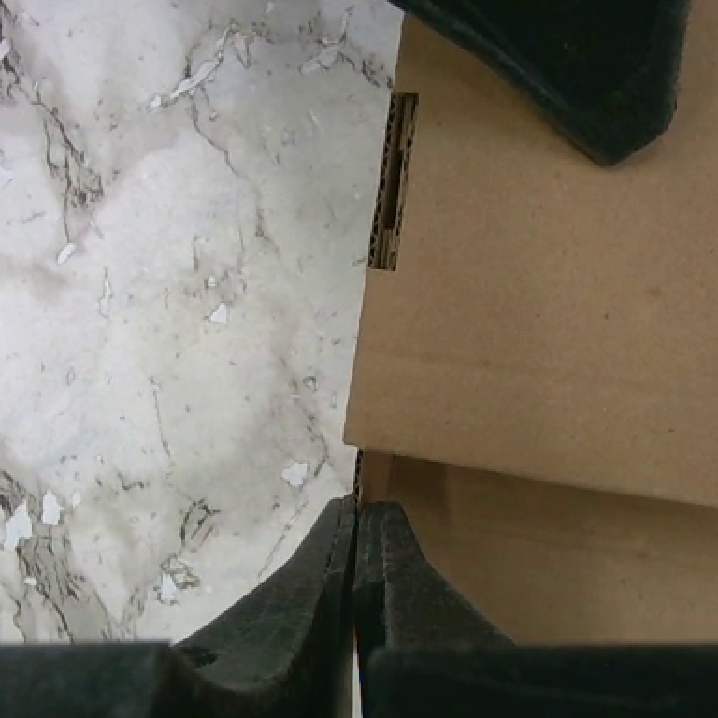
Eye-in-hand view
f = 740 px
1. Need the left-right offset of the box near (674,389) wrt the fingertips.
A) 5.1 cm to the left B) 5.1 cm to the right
B) 5.1 cm to the right
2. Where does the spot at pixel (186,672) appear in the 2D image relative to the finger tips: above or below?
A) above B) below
B) below
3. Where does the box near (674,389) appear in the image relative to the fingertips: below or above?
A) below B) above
B) above
